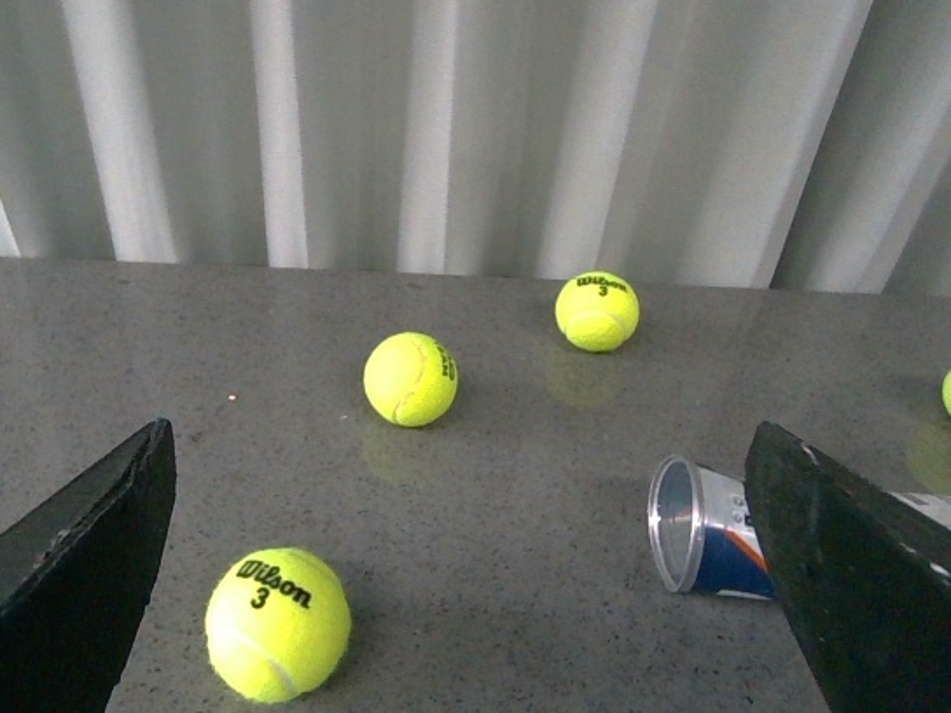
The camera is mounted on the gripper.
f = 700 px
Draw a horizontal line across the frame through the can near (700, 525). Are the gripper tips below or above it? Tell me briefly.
In the frame, the gripper tips are above the can near (700, 525).

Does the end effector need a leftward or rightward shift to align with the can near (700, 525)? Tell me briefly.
Right, I think.

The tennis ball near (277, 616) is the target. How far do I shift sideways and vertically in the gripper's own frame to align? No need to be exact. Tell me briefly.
Shift 6cm to the left and 21cm down.

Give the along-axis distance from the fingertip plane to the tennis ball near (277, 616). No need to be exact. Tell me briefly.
12cm more.

